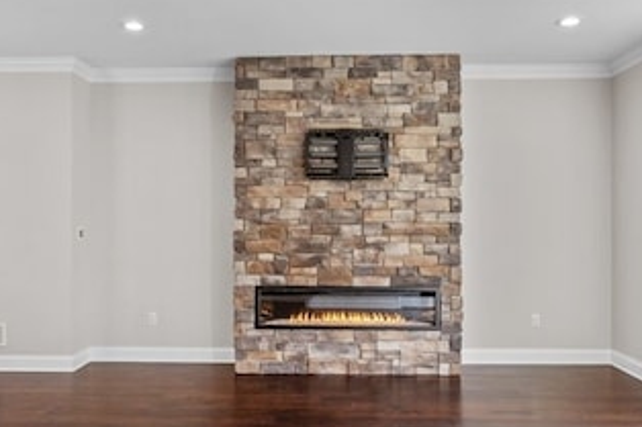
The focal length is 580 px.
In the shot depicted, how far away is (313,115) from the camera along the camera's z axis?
4.94m

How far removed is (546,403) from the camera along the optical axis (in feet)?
13.2

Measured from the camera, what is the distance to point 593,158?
523 centimetres

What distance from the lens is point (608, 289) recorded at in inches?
205

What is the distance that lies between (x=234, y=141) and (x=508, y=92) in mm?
2496

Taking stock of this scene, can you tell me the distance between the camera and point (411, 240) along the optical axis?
489 cm

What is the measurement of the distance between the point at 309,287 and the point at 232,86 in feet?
6.47

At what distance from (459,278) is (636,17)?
230 centimetres

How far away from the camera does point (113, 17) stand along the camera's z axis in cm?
401

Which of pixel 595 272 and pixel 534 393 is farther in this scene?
pixel 595 272

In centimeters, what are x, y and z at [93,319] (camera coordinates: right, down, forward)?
(-207, 97, 529)

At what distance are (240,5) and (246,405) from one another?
2678 mm

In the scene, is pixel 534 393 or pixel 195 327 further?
pixel 195 327

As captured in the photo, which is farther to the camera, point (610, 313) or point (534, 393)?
point (610, 313)

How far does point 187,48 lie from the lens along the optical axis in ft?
15.4

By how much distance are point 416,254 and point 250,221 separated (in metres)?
1.42

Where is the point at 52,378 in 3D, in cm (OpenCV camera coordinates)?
(-220, 136, 474)

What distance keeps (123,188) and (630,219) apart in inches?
175

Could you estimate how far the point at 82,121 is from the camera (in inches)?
204

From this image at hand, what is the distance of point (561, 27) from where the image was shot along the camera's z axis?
13.9 ft

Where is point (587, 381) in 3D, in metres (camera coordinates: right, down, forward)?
(2.12, 1.33, 4.62)
